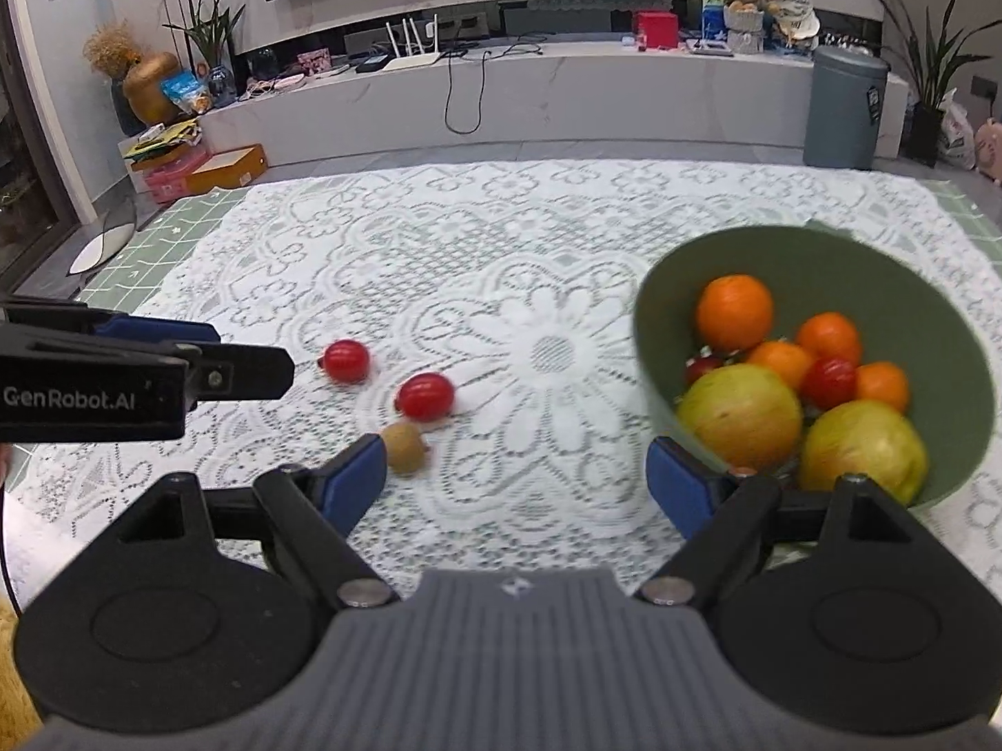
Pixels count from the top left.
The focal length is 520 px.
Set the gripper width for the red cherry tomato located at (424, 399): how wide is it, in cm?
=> 3 centimetres
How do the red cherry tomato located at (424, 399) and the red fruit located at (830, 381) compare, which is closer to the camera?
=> The red fruit
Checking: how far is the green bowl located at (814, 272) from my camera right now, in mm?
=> 289 millimetres
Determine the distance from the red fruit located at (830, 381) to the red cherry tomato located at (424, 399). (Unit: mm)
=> 227 millimetres
